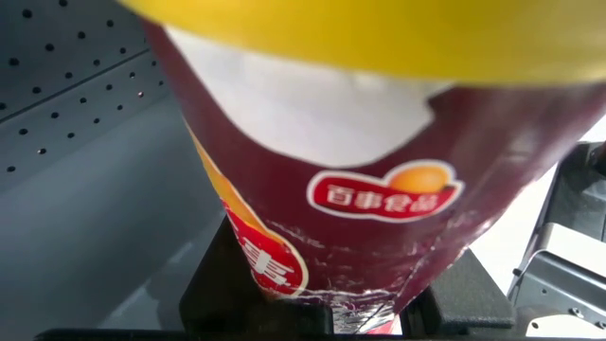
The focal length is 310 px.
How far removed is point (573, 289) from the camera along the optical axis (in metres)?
0.383

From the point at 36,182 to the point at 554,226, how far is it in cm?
57.8

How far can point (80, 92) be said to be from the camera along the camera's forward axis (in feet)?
0.687

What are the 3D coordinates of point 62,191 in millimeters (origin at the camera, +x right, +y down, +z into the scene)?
(-167, 13, 212)

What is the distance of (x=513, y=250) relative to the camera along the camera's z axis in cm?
44.6

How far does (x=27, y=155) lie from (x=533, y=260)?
54.8 cm

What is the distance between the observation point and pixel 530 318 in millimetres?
353

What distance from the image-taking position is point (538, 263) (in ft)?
1.318

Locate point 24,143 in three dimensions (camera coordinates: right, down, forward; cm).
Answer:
(-17.9, -1.9, 19.6)

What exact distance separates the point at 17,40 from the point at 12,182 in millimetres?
93

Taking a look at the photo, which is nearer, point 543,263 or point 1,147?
point 1,147

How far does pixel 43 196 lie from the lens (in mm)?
207

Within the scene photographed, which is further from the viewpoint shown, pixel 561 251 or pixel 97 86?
pixel 561 251

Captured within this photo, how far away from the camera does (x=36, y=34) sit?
17.4cm

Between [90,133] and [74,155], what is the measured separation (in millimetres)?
20

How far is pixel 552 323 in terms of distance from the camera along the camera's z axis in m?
0.347
